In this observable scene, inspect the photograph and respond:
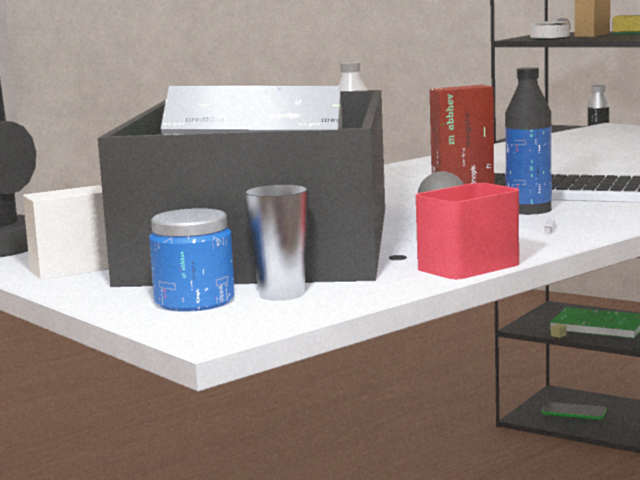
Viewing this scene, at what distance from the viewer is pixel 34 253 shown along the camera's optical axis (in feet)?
4.726

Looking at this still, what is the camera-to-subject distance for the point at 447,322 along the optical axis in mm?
3745

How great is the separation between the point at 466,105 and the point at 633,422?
1422 mm

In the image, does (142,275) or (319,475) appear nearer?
(142,275)

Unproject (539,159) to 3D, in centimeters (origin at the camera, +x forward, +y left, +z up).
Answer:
(164.9, -29.5, 10.8)

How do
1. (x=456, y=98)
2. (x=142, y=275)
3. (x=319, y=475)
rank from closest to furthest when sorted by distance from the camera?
(x=142, y=275)
(x=456, y=98)
(x=319, y=475)

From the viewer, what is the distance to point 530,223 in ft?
5.287

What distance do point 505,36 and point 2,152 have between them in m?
2.654

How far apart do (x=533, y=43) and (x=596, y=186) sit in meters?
0.959

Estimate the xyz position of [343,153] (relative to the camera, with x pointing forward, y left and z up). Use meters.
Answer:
(1.328, -0.025, 0.094)

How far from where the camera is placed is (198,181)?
1.348 m

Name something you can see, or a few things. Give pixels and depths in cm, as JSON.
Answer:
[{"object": "box", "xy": [66, 232], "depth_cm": 143.4}]

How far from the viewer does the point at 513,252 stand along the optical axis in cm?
138.8

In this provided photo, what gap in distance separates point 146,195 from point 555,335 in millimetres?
1626

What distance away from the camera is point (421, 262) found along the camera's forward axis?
54.61 inches

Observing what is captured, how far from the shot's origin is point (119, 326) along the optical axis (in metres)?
1.230

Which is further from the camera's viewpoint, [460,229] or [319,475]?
[319,475]

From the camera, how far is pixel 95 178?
5113 mm
